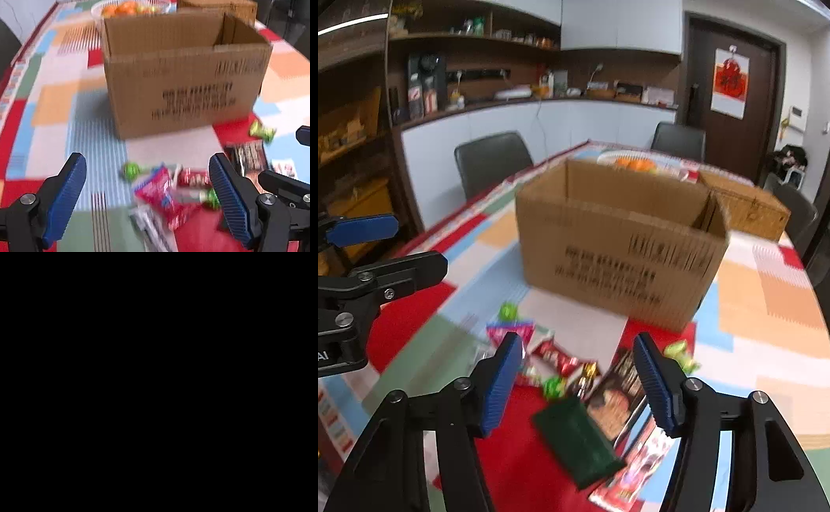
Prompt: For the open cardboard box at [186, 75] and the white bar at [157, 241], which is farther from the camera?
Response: the open cardboard box

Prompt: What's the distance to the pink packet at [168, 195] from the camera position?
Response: 24.3 centimetres

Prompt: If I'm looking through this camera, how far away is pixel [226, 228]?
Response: 23.9 centimetres

